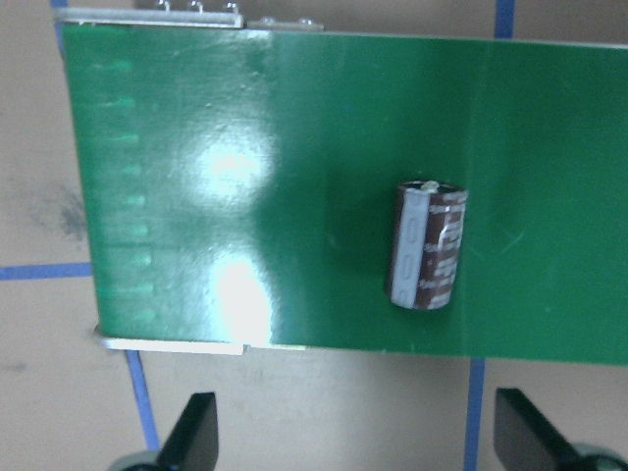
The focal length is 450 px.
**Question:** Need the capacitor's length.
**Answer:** 6.1 cm

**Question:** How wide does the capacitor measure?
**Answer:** 2.9 cm

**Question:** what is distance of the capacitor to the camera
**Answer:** 19.7 cm

